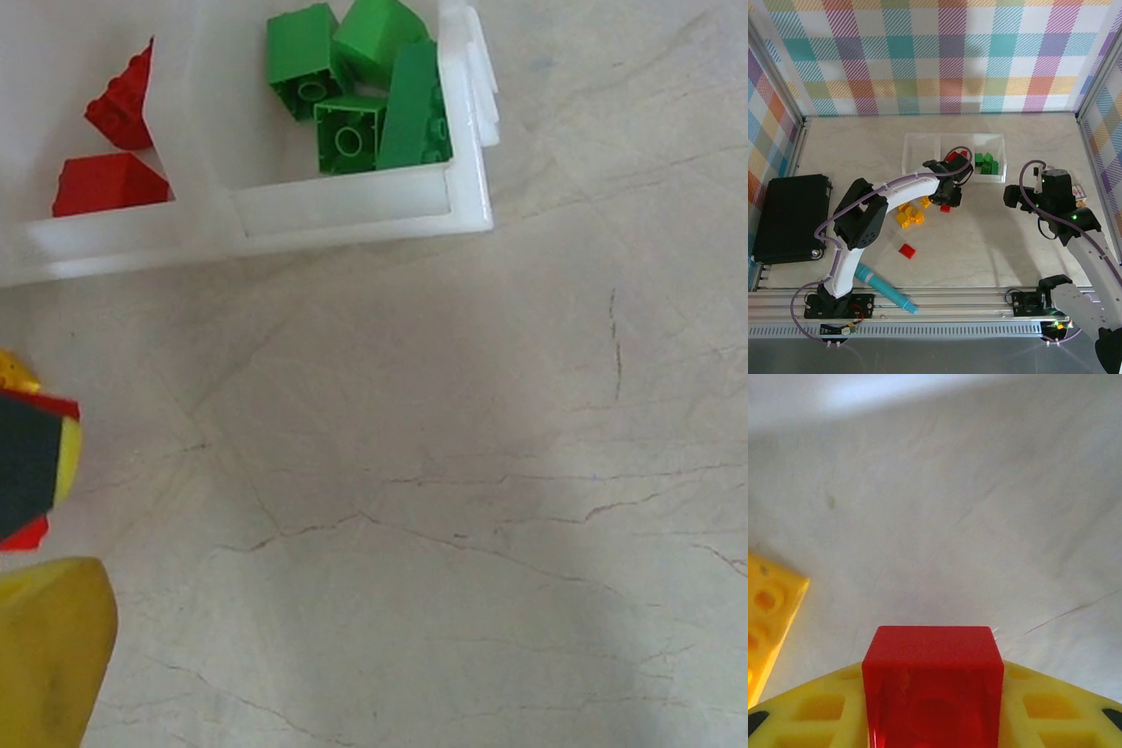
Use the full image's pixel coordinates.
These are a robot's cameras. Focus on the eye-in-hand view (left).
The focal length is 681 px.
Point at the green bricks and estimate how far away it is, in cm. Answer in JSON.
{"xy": [360, 75], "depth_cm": 32.4}
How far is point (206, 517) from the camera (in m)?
0.295
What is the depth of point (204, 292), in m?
0.331
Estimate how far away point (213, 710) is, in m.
0.269
